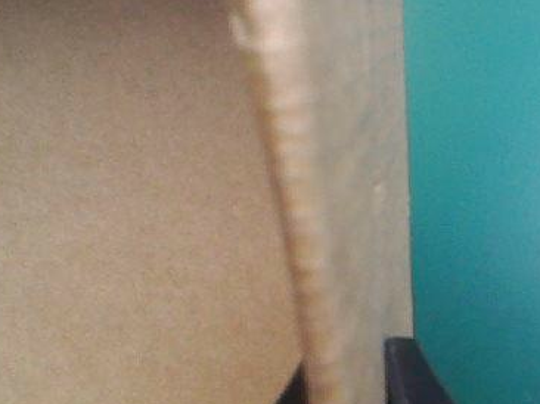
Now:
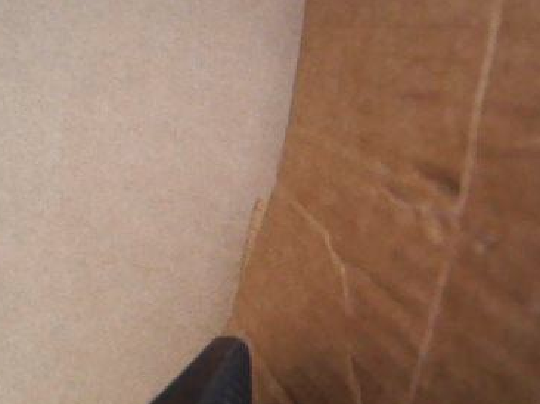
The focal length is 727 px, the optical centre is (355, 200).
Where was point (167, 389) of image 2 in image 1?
on the gripper
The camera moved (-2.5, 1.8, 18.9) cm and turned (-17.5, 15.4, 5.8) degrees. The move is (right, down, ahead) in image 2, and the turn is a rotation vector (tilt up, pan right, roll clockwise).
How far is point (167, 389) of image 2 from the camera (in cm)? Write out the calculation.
Match in image 1: it moves with the camera, so can't triangulate
Depth by eye: about 9.8 cm
